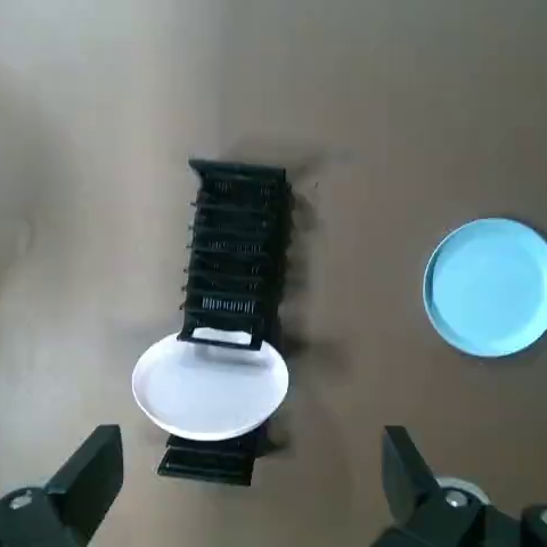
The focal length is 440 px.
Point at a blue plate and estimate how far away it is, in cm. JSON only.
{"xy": [491, 287], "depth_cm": 60.1}
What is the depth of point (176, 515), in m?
0.633
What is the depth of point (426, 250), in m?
0.604
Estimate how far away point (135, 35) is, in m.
0.602
